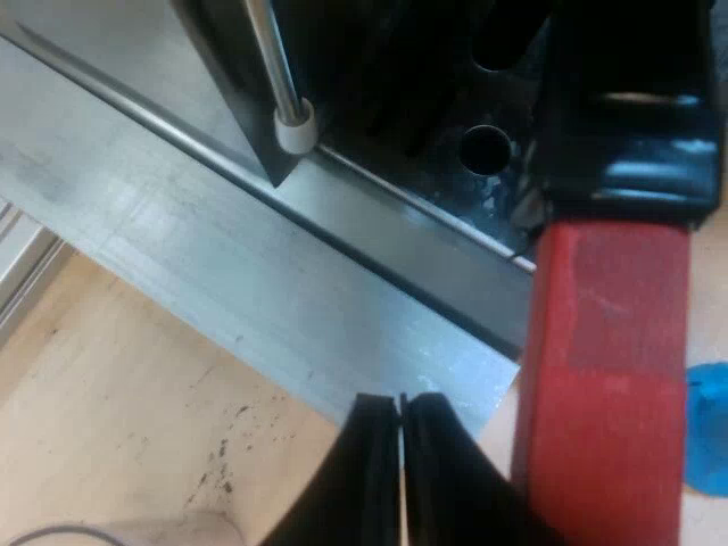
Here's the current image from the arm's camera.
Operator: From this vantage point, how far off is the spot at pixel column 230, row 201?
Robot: Approximately 25.2 centimeters.
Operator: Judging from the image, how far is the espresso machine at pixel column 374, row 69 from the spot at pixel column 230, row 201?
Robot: Approximately 7.2 centimeters.
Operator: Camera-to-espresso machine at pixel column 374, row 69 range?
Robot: Approximately 25.6 centimeters.
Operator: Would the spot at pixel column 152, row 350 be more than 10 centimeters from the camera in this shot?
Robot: Yes.
